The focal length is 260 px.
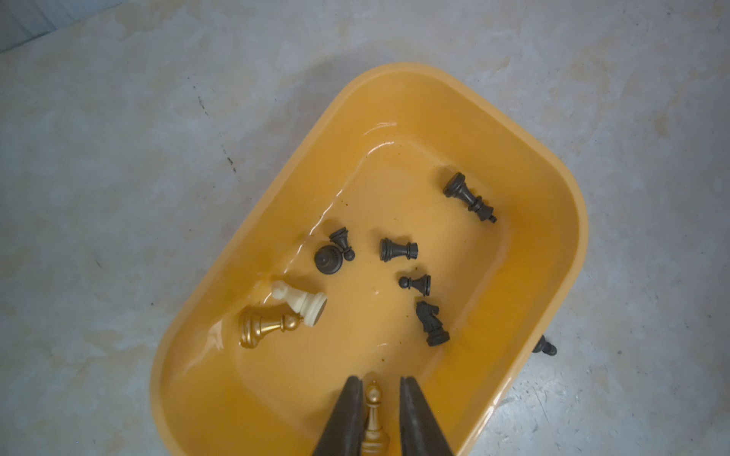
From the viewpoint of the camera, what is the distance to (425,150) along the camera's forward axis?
0.20 meters

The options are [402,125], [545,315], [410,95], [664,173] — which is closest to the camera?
[545,315]

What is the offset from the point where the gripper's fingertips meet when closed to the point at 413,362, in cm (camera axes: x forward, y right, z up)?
(9.9, 3.2, -3.9)

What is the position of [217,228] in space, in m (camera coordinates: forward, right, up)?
(0.202, -0.122, 0.006)

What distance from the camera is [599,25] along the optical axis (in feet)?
0.73

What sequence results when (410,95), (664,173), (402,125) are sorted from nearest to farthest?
1. (410,95)
2. (402,125)
3. (664,173)

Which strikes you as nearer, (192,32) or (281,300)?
(281,300)

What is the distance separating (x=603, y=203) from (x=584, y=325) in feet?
0.31

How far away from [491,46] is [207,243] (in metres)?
0.28

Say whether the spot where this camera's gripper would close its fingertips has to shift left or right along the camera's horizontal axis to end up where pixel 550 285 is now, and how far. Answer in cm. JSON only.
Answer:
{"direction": "right", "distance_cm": 10.2}

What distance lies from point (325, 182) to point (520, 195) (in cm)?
13.5

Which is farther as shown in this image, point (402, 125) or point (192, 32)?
point (192, 32)

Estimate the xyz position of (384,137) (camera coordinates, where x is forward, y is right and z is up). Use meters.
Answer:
(0.201, 0.011, 0.073)

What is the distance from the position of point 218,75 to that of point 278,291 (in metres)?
0.17

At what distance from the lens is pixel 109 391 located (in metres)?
0.19

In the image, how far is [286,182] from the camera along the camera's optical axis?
0.462ft

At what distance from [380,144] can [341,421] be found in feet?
0.58

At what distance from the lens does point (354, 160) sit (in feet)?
0.65

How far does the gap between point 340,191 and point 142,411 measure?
0.22 meters

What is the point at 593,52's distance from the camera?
220 millimetres

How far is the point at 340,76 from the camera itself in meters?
0.21

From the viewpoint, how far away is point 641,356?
202 millimetres

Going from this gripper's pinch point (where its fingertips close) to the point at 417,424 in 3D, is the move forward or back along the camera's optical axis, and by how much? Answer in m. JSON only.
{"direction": "back", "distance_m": 0.026}

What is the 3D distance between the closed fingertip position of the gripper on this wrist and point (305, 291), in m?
0.10

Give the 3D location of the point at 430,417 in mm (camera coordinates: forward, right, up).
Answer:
(73, 17, -48)

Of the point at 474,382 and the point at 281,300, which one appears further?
the point at 281,300

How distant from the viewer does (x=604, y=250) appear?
0.21m
